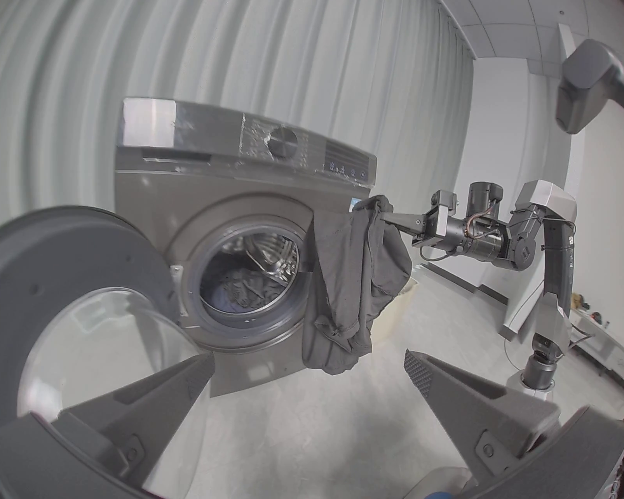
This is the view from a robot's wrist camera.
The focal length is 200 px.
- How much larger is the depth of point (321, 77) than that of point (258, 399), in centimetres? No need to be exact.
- ~24 centimetres
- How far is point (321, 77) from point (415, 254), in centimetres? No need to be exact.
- ~197 centimetres
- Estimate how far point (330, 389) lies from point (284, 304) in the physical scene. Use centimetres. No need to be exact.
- ~44 centimetres
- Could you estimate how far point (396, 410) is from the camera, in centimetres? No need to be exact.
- ~64 centimetres
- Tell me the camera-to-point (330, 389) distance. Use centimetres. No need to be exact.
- ~70 centimetres
